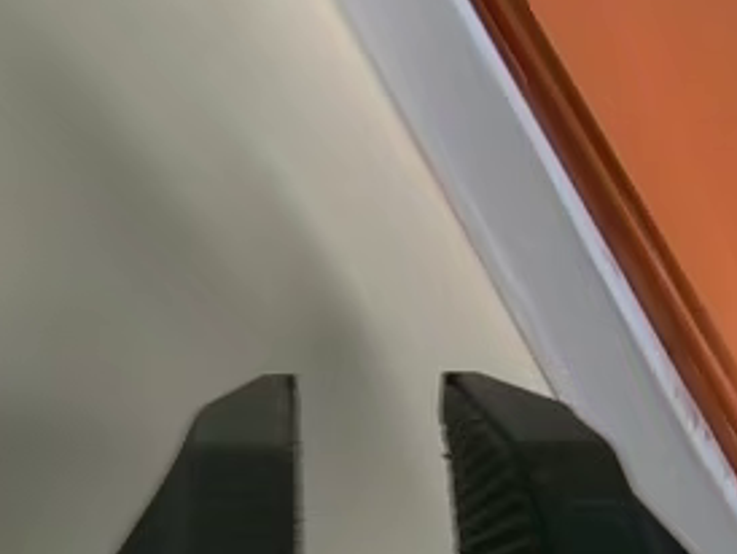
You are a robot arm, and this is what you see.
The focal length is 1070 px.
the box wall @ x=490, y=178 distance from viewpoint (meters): 0.148
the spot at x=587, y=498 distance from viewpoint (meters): 0.073
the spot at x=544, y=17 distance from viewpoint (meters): 0.143
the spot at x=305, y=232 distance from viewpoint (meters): 0.147
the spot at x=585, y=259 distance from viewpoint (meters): 0.140
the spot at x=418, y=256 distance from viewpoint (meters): 0.156
